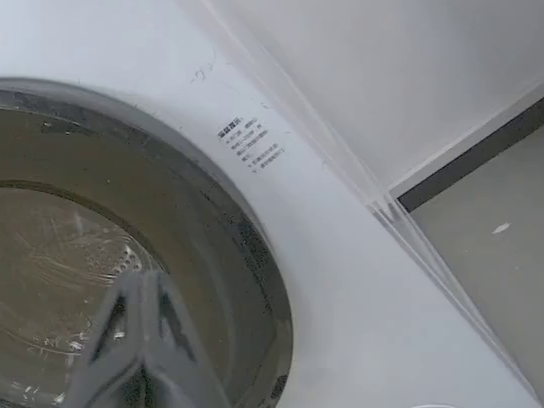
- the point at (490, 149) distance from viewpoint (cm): 97.7
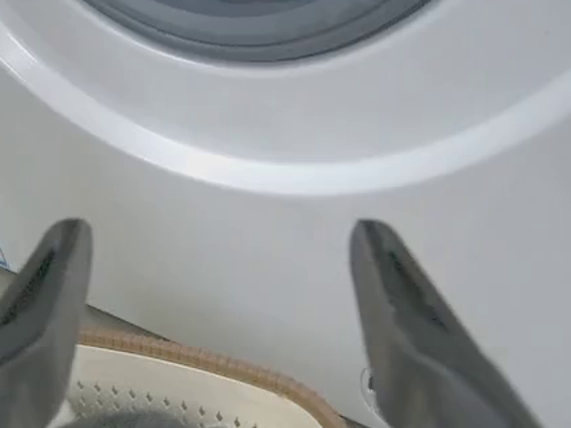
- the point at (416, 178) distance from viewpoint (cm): 35.6
